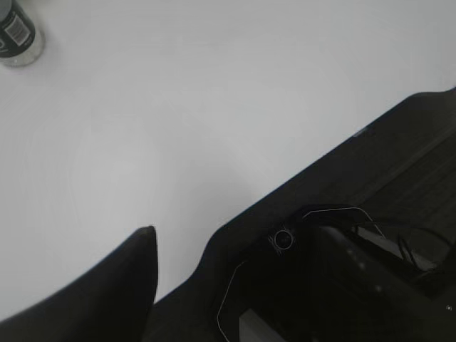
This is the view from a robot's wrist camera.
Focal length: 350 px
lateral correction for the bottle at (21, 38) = left
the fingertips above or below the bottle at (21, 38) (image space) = below
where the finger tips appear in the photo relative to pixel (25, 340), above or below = above
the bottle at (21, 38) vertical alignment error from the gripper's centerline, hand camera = 5.7 cm up
